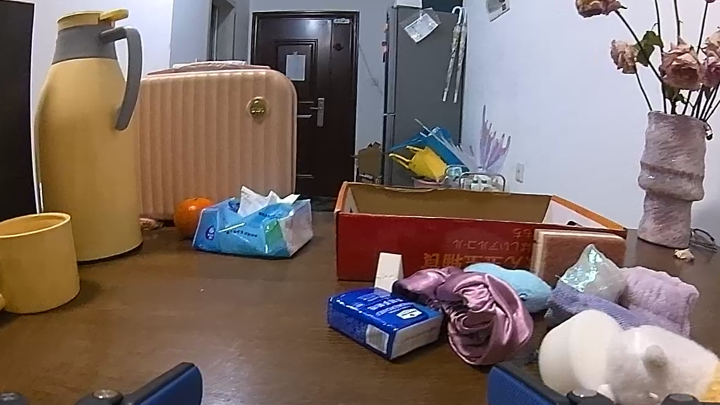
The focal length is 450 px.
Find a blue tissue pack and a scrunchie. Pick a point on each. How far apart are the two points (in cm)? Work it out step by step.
Blue tissue pack: pixel (385, 322), depth ≈ 30.7 cm
Scrunchie: pixel (475, 316), depth ≈ 27.7 cm
Difference in the image plane ≈ 5.6 cm
Depth difference = 30.7 - 27.7 = 3.0 cm
Straight-line distance = √(difference in the image plane² + depth difference²) = √(5.6² + 3.0²) = 6.4 cm
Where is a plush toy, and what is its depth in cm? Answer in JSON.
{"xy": [642, 360], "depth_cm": 19.0}
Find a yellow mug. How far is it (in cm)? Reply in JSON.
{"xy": [25, 265], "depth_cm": 32.6}
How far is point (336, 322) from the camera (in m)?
0.34
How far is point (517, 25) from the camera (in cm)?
188.2
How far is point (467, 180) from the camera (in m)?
2.18
